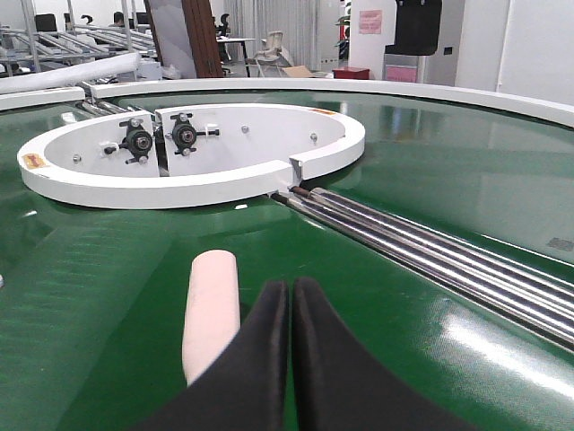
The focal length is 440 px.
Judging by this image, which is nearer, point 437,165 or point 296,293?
point 296,293

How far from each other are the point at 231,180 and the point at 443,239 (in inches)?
11.30

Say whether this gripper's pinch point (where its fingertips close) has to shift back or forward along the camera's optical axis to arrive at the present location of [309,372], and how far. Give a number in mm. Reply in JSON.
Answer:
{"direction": "back", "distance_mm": 39}

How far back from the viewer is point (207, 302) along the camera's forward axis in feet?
1.039

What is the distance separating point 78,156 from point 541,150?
2.997 ft

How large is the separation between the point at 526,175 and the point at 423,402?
763 millimetres

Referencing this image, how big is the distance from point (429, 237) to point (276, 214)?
7.80 inches

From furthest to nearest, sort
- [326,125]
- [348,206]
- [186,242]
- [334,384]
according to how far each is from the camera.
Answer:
[326,125] → [348,206] → [186,242] → [334,384]

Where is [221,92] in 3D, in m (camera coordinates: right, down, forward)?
(-0.250, -0.409, 1.663)

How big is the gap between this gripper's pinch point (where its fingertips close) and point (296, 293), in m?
0.015

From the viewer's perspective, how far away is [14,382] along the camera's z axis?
32.8 centimetres

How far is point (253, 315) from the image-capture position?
9.5 cm

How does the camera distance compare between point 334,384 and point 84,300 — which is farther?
point 84,300

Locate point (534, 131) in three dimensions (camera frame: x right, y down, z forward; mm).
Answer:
(543, -153, 986)

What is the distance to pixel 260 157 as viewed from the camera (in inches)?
44.68

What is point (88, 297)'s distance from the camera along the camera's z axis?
1.400 ft

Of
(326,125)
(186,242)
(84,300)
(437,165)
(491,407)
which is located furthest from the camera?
(326,125)

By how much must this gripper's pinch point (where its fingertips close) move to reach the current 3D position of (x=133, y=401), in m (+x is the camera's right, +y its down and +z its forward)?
(-0.107, 0.109, 0.189)

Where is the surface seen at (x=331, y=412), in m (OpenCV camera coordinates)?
(0.006, 0.029, 0.062)

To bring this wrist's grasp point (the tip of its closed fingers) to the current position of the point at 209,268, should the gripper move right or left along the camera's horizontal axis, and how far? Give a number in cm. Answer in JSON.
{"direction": "left", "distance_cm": 6.4}

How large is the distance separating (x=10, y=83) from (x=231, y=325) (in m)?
1.896

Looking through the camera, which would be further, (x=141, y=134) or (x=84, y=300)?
(x=141, y=134)

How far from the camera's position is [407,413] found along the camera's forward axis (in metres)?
0.062

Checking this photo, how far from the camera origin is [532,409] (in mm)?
299

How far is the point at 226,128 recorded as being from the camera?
113.9cm

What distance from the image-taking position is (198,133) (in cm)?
112.2

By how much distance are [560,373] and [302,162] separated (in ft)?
1.424
